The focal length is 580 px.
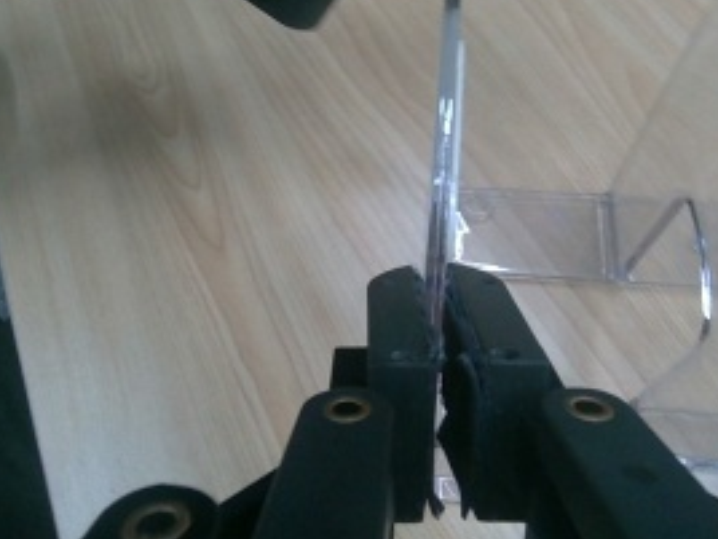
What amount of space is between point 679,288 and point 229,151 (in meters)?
0.226

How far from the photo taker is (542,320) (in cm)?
24.6

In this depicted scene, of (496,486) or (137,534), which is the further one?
(496,486)

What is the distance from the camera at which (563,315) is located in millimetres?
247

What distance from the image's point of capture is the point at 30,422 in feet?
1.071

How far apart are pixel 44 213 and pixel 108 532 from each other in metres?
0.283

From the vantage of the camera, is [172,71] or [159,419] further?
[172,71]

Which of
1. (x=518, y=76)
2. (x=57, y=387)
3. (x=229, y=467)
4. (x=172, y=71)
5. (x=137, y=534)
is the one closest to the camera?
(x=137, y=534)

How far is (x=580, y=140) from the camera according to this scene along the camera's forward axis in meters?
0.290

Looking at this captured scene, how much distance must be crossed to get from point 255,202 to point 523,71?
161 millimetres

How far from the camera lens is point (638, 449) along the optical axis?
0.204 ft

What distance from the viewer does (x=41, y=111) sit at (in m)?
0.331

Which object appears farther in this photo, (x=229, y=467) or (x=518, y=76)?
(x=518, y=76)

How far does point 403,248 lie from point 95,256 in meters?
0.147

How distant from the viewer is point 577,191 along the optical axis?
276 millimetres

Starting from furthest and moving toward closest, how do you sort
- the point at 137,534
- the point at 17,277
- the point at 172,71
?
the point at 172,71 > the point at 17,277 > the point at 137,534

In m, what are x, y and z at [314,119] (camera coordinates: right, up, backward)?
(-0.023, 0.080, -0.312)

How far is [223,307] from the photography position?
26.3 cm

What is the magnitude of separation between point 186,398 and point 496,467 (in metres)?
0.192

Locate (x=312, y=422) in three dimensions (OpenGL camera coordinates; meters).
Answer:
(-0.005, -0.018, -0.069)

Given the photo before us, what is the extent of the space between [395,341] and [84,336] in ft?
0.726

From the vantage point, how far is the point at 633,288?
0.250m

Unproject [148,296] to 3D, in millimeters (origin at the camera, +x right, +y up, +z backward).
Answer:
(-96, -12, -269)
